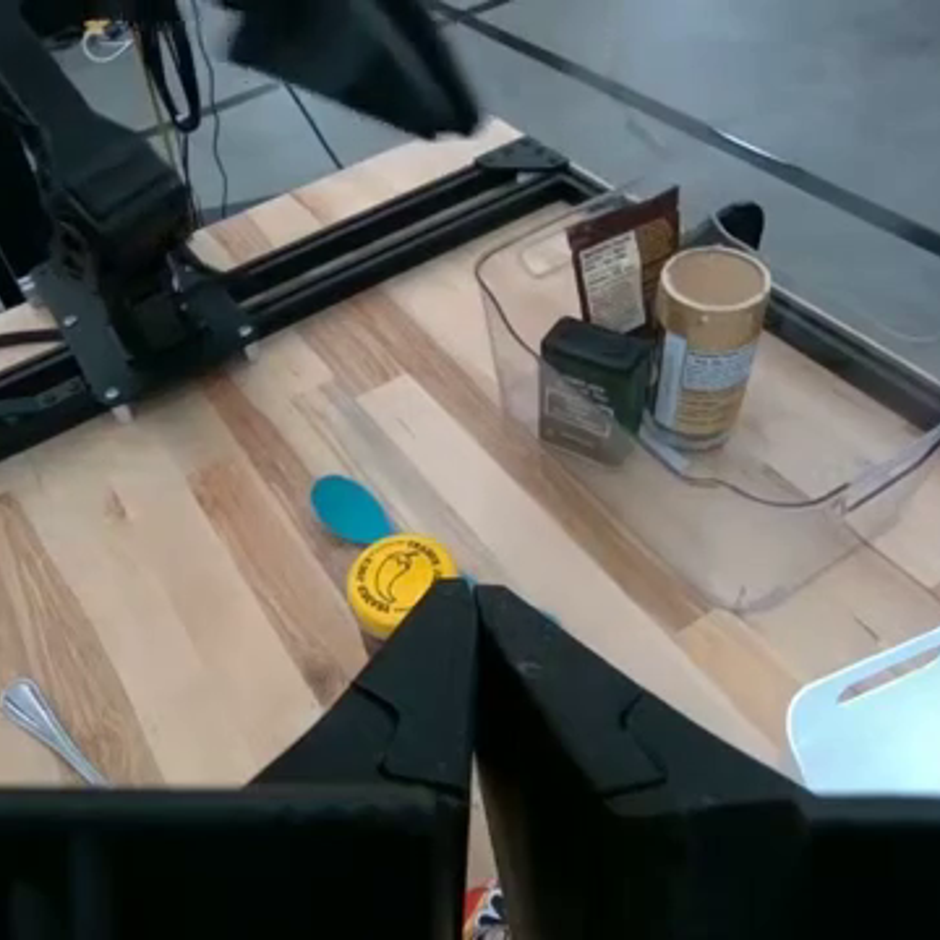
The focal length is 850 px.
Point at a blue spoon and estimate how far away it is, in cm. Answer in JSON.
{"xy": [351, 513], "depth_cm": 52.6}
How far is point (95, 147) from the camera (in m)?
0.521
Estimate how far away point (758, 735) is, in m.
0.414
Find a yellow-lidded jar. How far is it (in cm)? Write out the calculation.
Position in the image: (403, 562)
Edge pixels: (356, 614), (434, 541)
Apparent span = √((434 − 356)² + (614 − 541)²) = 107 px
Actual span ≈ 4.7 cm
Depth = focal length × actual span ÷ apparent span = 850 × 4.7 ÷ 107 = 37.3 cm
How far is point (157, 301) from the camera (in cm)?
60.1
